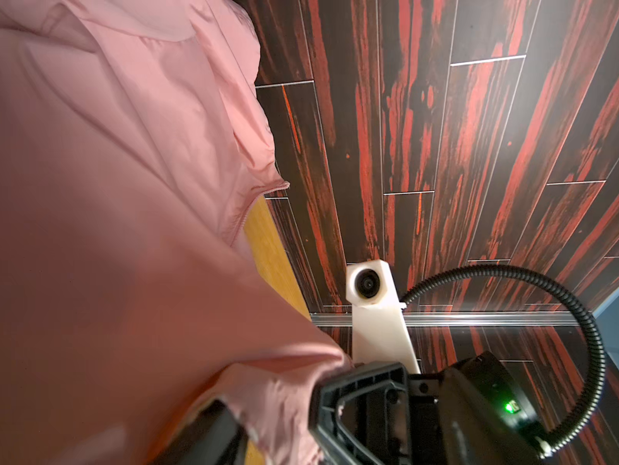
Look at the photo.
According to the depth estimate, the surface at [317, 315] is 95.6 centimeters from the camera.
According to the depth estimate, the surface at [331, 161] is 54.2 centimeters from the camera.
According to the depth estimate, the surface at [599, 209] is 48.6 centimeters from the camera.
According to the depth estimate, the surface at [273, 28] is 41.9 centimeters from the camera.
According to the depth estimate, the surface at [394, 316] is 18.8 centimeters from the camera.
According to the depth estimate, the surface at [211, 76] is 33.9 centimeters from the camera.
